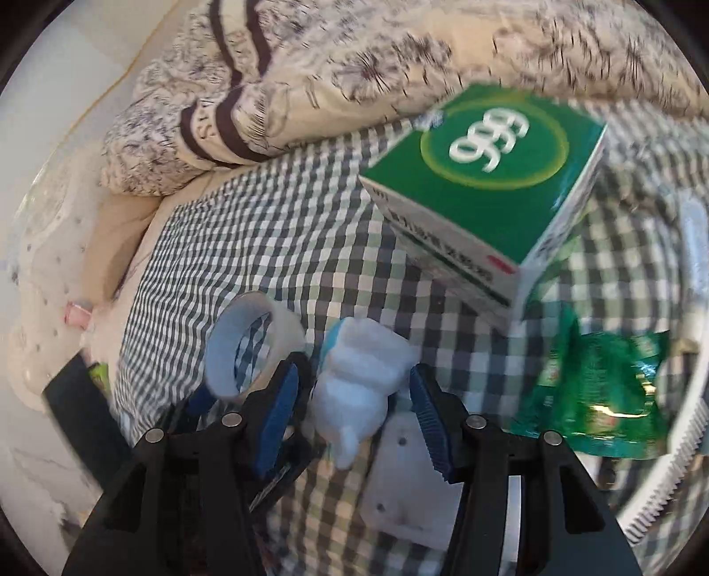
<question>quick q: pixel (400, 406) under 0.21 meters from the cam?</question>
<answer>yes</answer>
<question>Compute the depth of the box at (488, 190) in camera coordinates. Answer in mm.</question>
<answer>About 74 millimeters.</answer>
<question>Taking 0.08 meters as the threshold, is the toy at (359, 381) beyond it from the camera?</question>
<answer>yes</answer>
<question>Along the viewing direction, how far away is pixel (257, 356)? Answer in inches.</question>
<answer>Pixel (257, 356) sits about 7.7 inches away.</answer>
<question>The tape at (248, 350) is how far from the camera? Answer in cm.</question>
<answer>Looks like 20.3 centimeters.</answer>
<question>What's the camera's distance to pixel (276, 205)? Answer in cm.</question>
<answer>26.1 centimeters from the camera.</answer>
